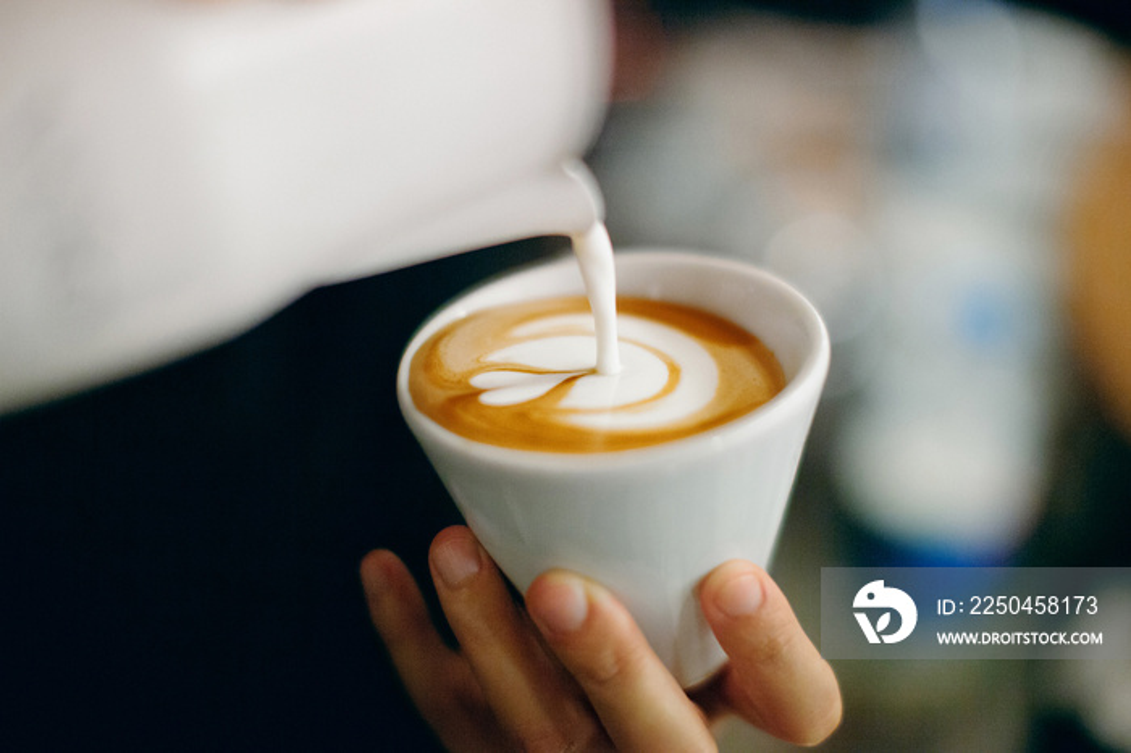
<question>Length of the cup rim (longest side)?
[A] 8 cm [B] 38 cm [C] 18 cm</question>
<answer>A</answer>
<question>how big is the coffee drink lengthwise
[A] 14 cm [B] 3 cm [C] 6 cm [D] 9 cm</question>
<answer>D</answer>
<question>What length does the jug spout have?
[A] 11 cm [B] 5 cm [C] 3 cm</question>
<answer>B</answer>
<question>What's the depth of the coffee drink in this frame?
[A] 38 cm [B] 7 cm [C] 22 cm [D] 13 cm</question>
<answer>C</answer>
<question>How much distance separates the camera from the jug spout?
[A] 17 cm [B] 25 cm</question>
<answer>A</answer>
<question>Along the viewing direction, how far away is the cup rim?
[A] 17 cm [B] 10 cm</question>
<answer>A</answer>
